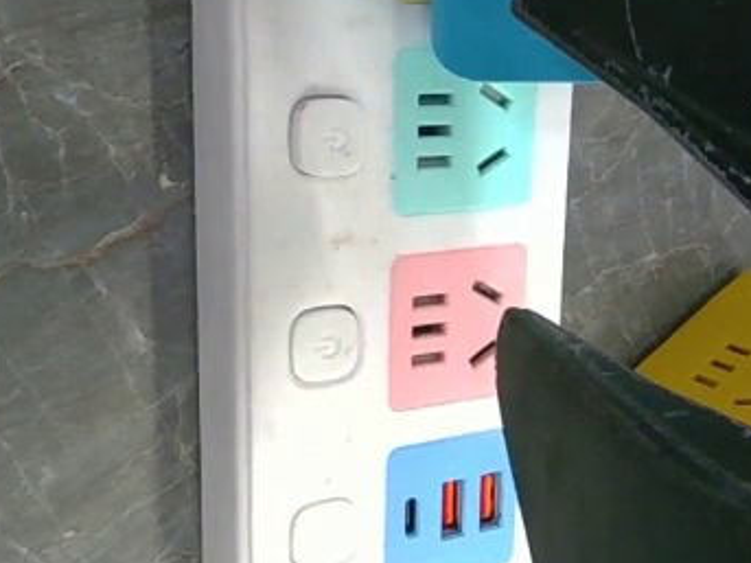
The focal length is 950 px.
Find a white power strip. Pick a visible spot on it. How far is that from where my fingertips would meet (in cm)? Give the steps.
Where the fingertips would meet: pixel (237, 336), depth ~ 14.9 cm
White power strip: pixel (353, 292), depth ~ 19.1 cm
Ahead = object depth - fingertip depth = 19.1 - 14.9 = 4.2 cm
Right of the fingertips ~ 2.3 cm
Down from the fingertips ~ -0.4 cm
Straight-line distance = sqrt(ahead**2 + right**2 + down**2) = sqrt(4.2**2 + 2.3**2 + (-0.4)**2) = 4.8 cm
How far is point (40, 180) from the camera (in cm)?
19.5
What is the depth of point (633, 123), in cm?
24.7
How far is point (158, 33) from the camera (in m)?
0.199
